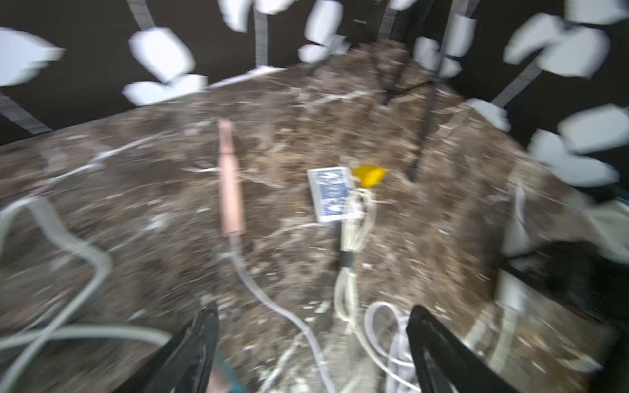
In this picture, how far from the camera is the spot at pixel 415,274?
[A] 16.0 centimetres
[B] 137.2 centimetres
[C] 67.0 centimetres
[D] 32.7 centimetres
D

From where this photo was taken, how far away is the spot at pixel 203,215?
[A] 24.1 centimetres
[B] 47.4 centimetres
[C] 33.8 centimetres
C

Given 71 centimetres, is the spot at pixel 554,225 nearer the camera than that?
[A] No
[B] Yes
B

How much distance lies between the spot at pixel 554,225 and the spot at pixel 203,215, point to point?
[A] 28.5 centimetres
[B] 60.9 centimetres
B

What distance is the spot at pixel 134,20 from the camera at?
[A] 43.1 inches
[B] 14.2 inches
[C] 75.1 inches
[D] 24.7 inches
B

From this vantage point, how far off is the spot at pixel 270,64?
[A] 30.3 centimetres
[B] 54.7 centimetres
B

